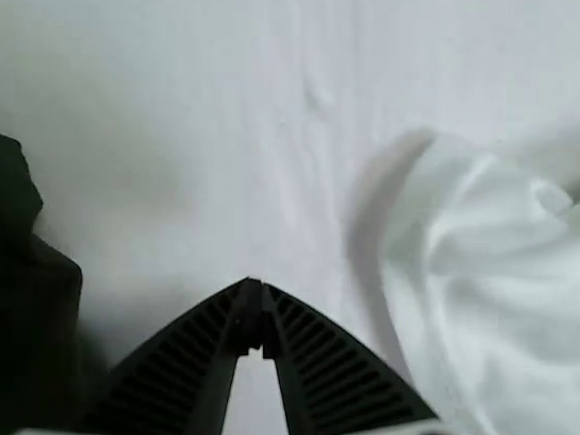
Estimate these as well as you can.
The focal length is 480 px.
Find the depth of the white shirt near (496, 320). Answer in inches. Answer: About 6.6 inches.
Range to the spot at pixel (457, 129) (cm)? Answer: It's 14.6 centimetres away.
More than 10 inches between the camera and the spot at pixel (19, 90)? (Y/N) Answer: N.
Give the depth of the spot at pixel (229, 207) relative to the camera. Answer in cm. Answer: That's 15.6 centimetres.
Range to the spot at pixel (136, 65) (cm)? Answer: It's 14.1 centimetres away.
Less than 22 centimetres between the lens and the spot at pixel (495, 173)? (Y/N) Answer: Y.
